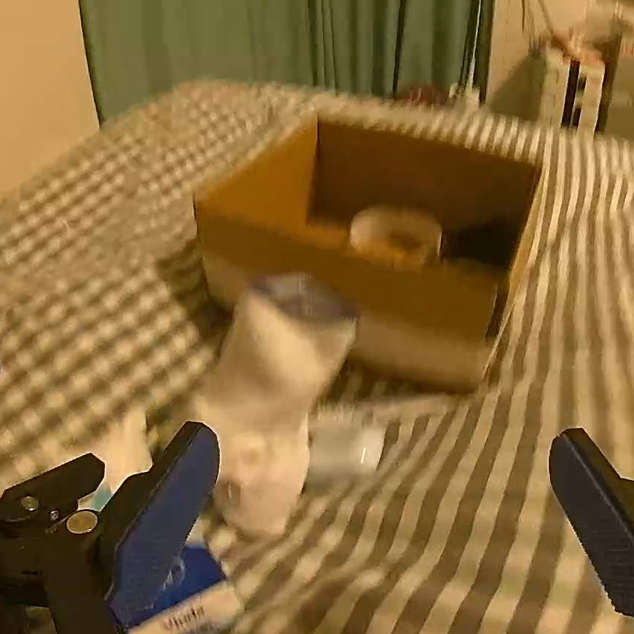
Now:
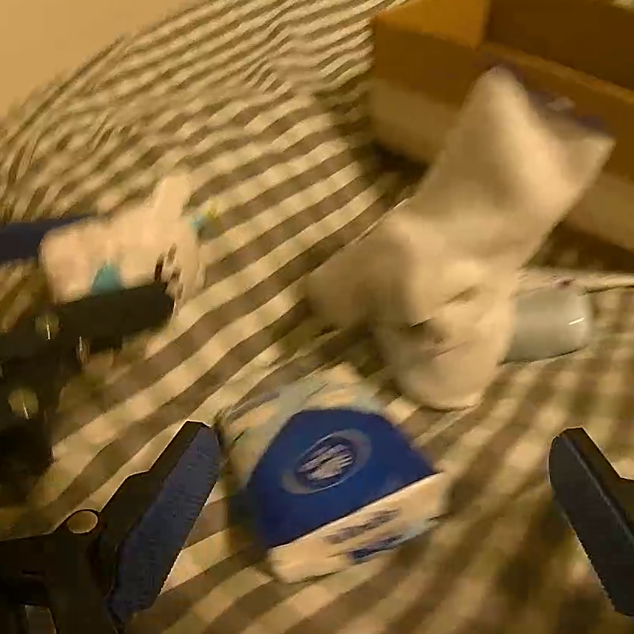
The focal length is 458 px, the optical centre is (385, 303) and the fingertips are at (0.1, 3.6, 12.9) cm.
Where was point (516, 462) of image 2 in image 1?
[301, 573]
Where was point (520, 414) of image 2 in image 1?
[308, 537]
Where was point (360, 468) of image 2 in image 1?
[181, 581]
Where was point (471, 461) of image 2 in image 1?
[268, 574]
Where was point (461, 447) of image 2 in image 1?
[262, 563]
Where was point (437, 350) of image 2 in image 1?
[239, 497]
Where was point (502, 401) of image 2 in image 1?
[297, 527]
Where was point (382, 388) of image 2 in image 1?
[213, 521]
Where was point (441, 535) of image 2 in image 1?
[243, 626]
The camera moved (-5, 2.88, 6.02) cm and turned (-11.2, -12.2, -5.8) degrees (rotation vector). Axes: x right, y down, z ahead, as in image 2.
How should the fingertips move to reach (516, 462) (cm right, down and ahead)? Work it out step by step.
Match in image 1: (301, 573)
Lens distortion: too large to triangulate
Depth by eye ≈ 13.7 cm
Right of the camera ≈ 4.2 cm
Down from the camera ≈ 5.1 cm
From the fingertips = (right, down, depth) - fingertips = (4.2, 5.1, 13.7) - (0.1, 3.6, 12.9) = (4.1, 1.5, 0.8) cm
Between the fingers? maybe
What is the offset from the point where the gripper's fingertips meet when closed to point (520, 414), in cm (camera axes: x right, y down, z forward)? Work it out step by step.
Match in image 1: (308, 537)
Lens distortion: too large to triangulate
Depth by eye ≈ 15.7 cm
Right of the camera ≈ 4.9 cm
Down from the camera ≈ 4.0 cm
From the fingertips = (right, down, depth) - fingertips = (4.9, 4.0, 15.7) - (0.1, 3.6, 12.9) = (4.8, 0.4, 2.8) cm
Between the fingers? no
